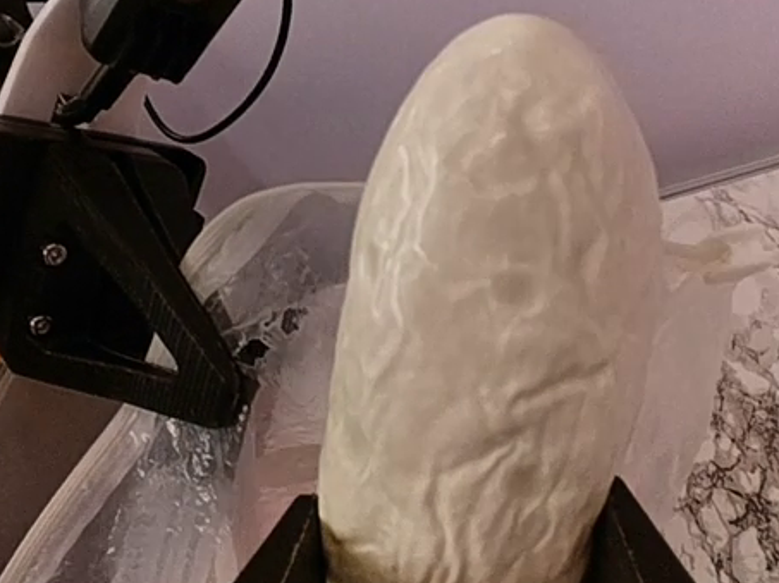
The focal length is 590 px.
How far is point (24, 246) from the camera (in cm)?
13.2
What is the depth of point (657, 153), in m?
0.665
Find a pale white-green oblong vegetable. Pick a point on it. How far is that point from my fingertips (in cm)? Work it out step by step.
Where the fingertips would meet: at (445, 519), depth ≈ 9.4 cm
Pale white-green oblong vegetable: at (504, 293), depth ≈ 7.5 cm
Forward = object depth − fingertip depth = 7.5 − 9.4 = -1.9 cm
Right of the fingertips ≈ 0.7 cm
Down from the fingertips ≈ -4.2 cm
Straight-line distance = √(forward² + right² + down²) = √((-1.9)² + 0.7² + (-4.2)²) = 4.7 cm
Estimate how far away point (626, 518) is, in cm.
7.5
